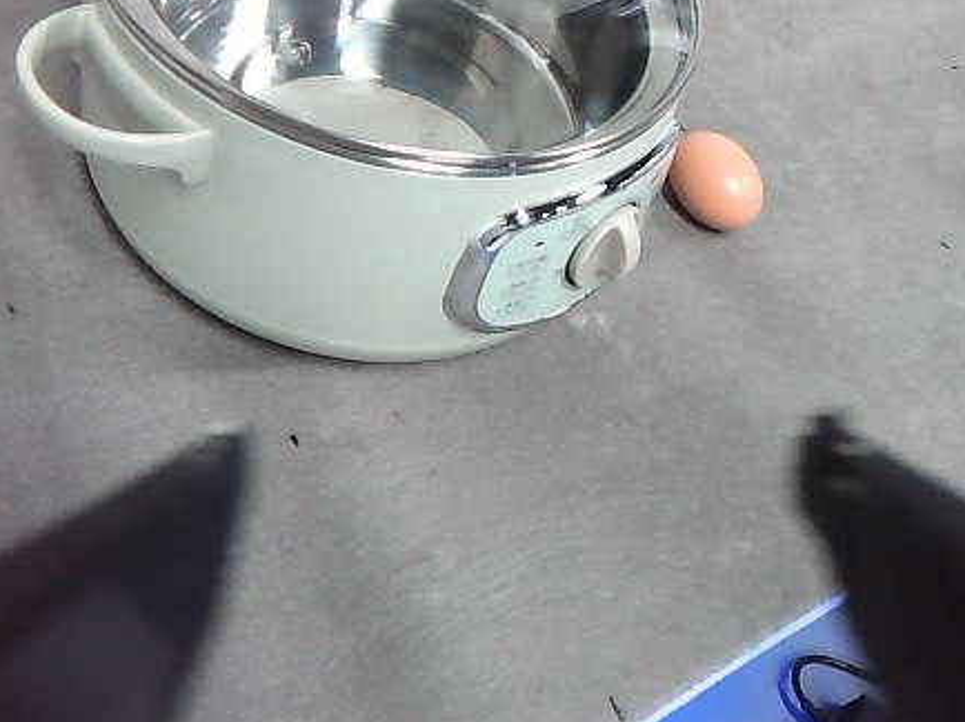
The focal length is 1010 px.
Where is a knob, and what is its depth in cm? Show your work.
Location: (608, 254)
Edge pixels: (577, 285), (640, 222)
Size in pixels = sqrt((640 - 577)**2 + (285 - 222)**2) = 89 px
Real size ~ 3.5 cm
Depth = focal length * real size / size in pixels = 1010 * 3.5 / 89 = 39.7 cm
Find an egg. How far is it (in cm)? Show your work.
Location: (717, 181)
Edge pixels: (686, 210), (744, 152)
Size in pixels = sqrt((744 - 686)**2 + (210 - 152)**2) = 82 px
Real size ~ 4.3 cm
Depth = focal length * real size / size in pixels = 1010 * 4.3 / 82 = 53.0 cm
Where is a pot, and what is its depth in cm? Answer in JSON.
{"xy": [381, 38], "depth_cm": 51.2}
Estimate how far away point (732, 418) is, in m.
0.470
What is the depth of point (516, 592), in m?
0.389
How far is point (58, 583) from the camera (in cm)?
8.9
